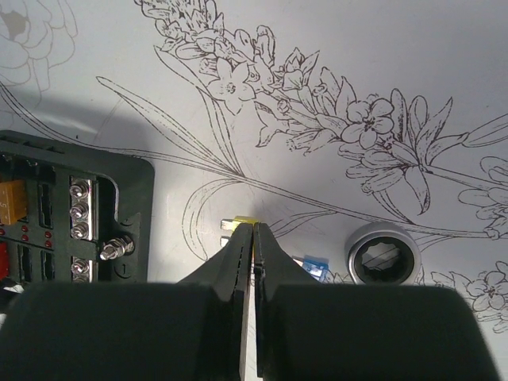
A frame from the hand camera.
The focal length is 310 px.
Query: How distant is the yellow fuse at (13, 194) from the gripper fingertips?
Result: 0.103 metres
